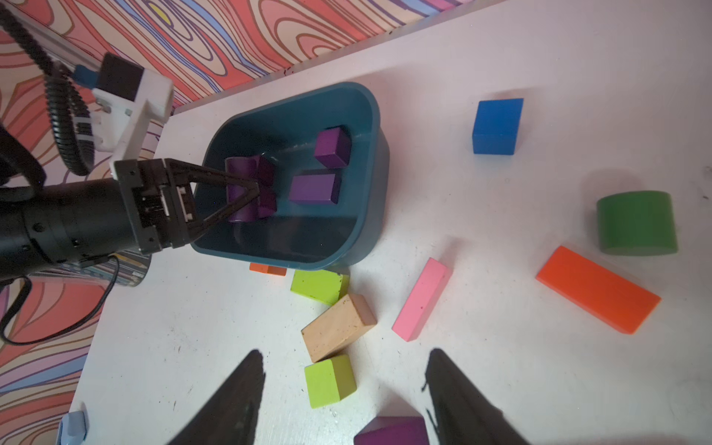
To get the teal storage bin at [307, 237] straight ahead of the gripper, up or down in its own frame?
Move down.

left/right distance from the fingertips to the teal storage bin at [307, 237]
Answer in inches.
1.8in left, roughly.

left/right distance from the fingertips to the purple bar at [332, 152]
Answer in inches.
0.6in left, roughly.

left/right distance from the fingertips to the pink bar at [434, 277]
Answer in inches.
2.6in right, roughly.

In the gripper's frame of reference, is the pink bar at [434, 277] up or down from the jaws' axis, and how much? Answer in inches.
Shift 1.2in down.

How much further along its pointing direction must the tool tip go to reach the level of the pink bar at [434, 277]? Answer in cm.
About 9.0cm, forward only.

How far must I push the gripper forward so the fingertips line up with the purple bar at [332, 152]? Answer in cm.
Estimated 20.7cm.

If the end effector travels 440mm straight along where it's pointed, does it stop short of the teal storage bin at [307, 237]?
No

